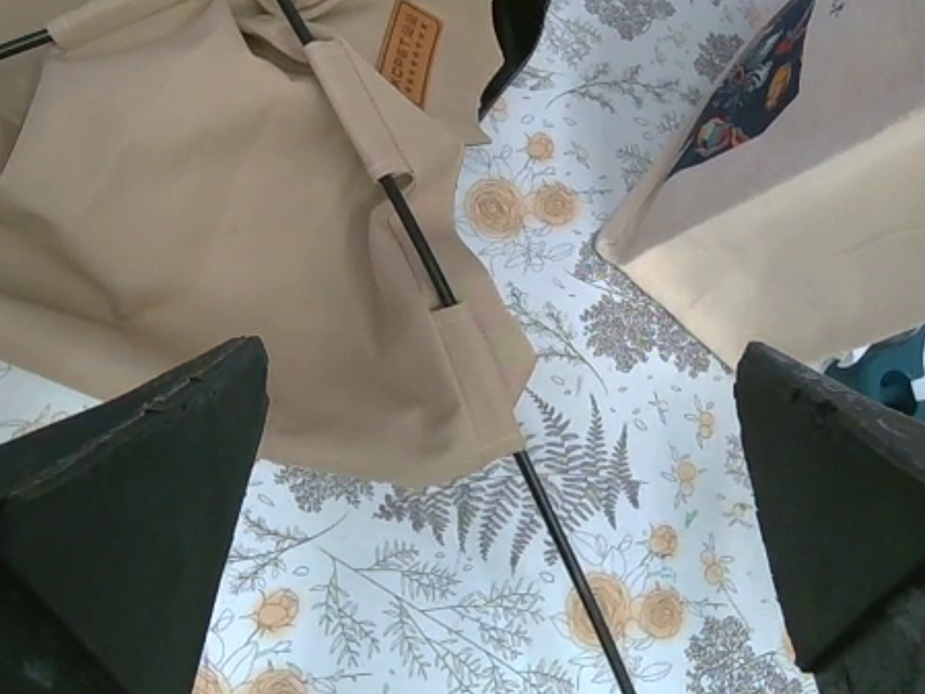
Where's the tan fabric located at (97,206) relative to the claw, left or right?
left
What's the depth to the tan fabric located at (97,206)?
approx. 13.9 in
